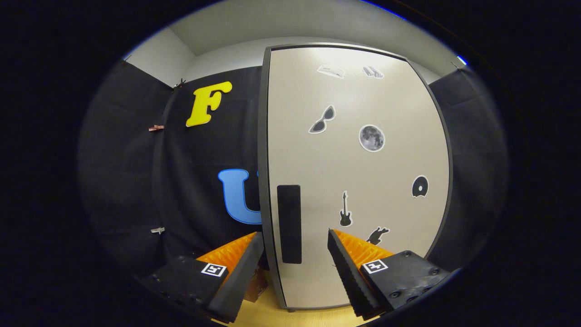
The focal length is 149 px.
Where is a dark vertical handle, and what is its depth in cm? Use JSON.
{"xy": [289, 223], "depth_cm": 20.5}
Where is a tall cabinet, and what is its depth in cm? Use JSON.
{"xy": [358, 172], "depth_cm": 20.2}
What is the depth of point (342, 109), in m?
0.20
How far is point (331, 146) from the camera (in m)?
0.21
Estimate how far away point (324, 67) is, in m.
0.21
